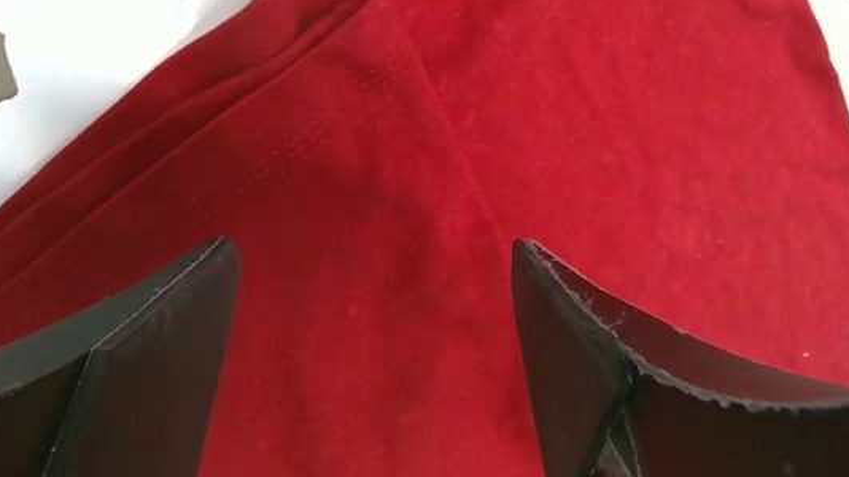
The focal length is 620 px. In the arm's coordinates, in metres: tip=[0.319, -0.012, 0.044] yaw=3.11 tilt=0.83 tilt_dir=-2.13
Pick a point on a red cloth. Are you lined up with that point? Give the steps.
Red cloth: pixel (539, 31)
Going straight down, the gripper lands at: (317, 220)
Error right in the image ≈ 0.081 m
Error up in the image ≈ 0.056 m
Image right, in the arm's axes = (cos(yaw), sin(yaw)) = (cos(3.11), sin(3.11)) = (-1.000, 0.032)
Image up, in the arm's axes = (-sin(yaw), cos(yaw)) = (-0.032, -1.000)
Move = error right · image right + error up · image up = 0.081 · (-1.000, 0.032) + 0.056 · (-0.032, -1.000) = (-0.083, -0.053) m
Goal = tip + move = (0.319, -0.012) + (-0.083, -0.053) = (0.236, -0.065) m
Distance to move = √((-0.083)² + (-0.053)²) = 0.098 m
Lined up (within 0.02 m)? 0.098 ≥ 0.02, so no
